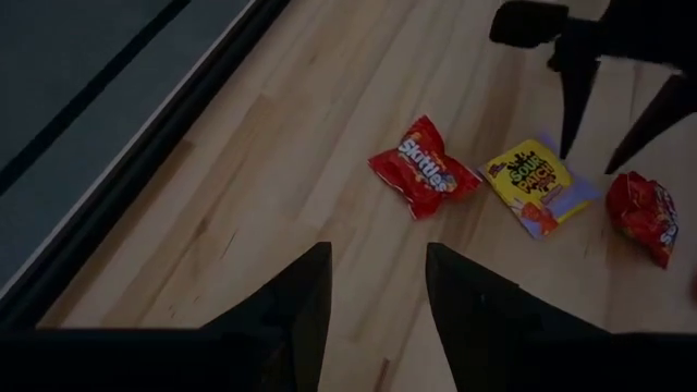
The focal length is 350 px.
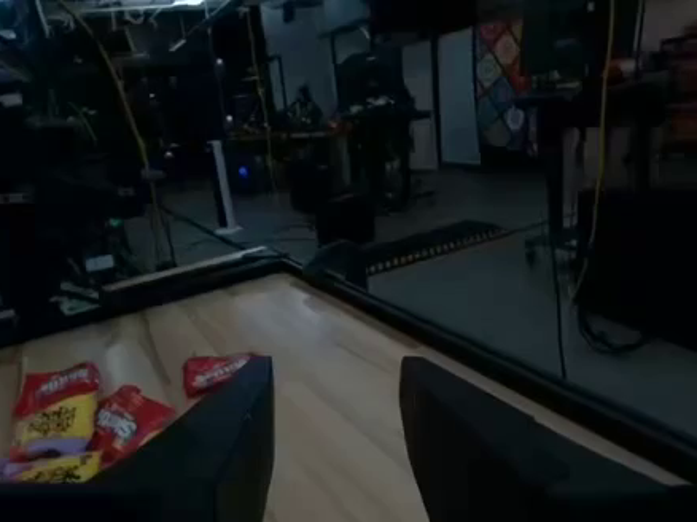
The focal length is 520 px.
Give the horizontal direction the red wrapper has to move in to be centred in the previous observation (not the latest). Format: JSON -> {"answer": "left"}
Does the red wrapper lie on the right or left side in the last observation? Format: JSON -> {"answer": "left"}
